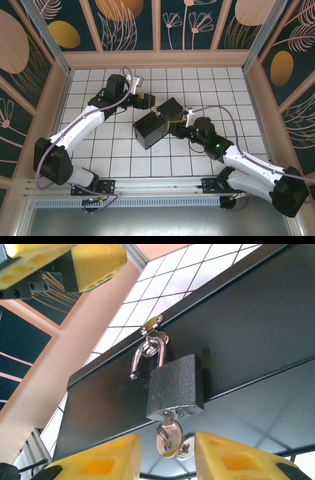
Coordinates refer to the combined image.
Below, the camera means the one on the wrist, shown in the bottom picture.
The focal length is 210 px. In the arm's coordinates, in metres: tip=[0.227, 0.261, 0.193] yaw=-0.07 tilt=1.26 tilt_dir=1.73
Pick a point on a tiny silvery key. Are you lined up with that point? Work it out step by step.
Tiny silvery key: at (170, 435)
Where the gripper would land if lowered straight down: (171, 446)
Offset right in the image ≈ 0.000 m
Offset up in the image ≈ 0.005 m
Image right, in the arm's axes = (cos(yaw), sin(yaw)) = (cos(-0.07), sin(-0.07)) = (0.998, -0.070)
Image up, in the arm's axes = (-sin(yaw), cos(yaw)) = (0.070, 0.998)
Move = offset right × image right + offset up × image up = 0.000 × (0.998, -0.070) + 0.005 × (0.070, 0.998) = (0.000, 0.005) m
New position = tip + move = (0.227, 0.261) + (0.000, 0.005) = (0.227, 0.266) m
Distance to move = √(0.000² + 0.005²) = 0.005 m
Lined up (within 0.02 m)? 0.005 < 0.02, so yes
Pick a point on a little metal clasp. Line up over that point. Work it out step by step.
Little metal clasp: at (152, 340)
Where the gripper would land if lowered straight down: (171, 446)
Offset right in the image ≈ -0.007 m
Offset up in the image ≈ 0.073 m
Image right, in the arm's axes = (cos(yaw), sin(yaw)) = (cos(-0.07), sin(-0.07)) = (0.998, -0.070)
Image up, in the arm's axes = (-sin(yaw), cos(yaw)) = (0.070, 0.998)
Move = offset right × image right + offset up × image up = -0.007 × (0.998, -0.070) + 0.073 × (0.070, 0.998) = (-0.002, 0.073) m
New position = tip + move = (0.227, 0.261) + (-0.002, 0.073) = (0.225, 0.334) m
Distance to move = √((-0.002)² + 0.073²) = 0.073 m
Lined up to begin with (within 0.02 m)? 0.073 ≥ 0.02, so no
